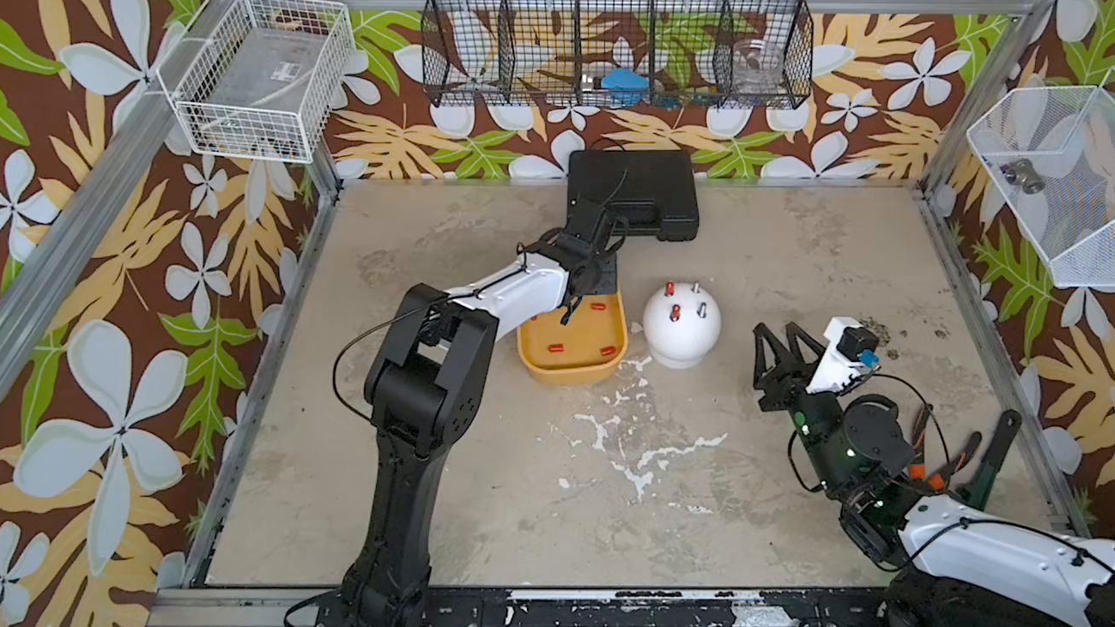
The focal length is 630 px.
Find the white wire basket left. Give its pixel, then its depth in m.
(277, 92), 0.834 m
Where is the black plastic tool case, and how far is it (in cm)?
(607, 190), 115.8 cm
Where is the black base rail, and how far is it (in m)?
(454, 626), 0.755 m
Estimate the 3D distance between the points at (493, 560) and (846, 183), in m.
0.947
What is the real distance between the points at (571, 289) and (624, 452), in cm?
28.1
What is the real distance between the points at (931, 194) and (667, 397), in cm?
72.5
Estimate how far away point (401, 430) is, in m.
0.593
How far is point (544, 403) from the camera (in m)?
0.936
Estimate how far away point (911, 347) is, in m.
1.008
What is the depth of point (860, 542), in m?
0.646
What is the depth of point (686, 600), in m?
0.785
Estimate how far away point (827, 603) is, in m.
0.772
